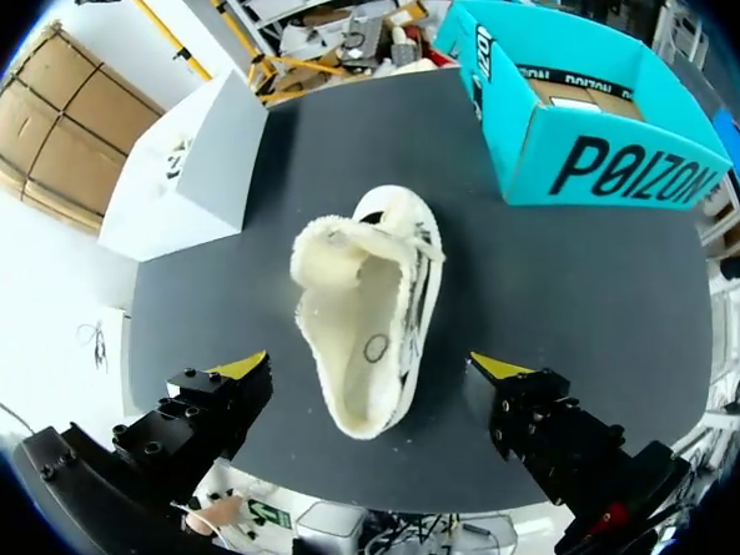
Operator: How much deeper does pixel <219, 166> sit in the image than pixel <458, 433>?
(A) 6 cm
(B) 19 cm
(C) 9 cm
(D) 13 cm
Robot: (C)
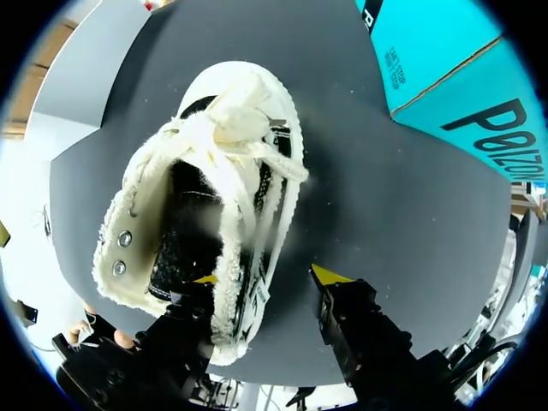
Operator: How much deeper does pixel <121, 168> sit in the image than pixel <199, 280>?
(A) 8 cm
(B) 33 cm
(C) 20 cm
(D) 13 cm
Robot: (A)
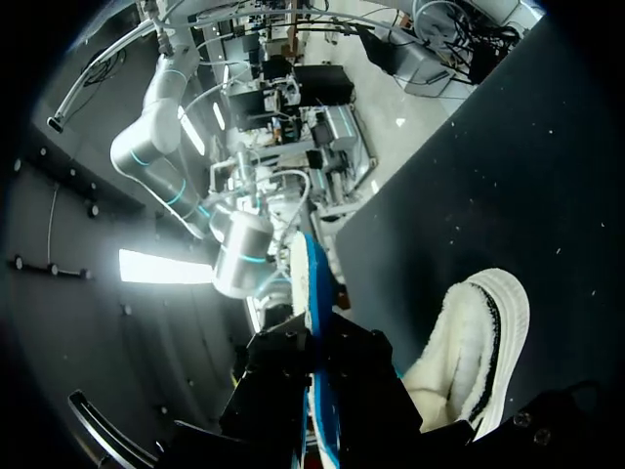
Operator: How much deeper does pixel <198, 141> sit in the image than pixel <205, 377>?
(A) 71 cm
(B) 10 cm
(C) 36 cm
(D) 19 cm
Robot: (A)
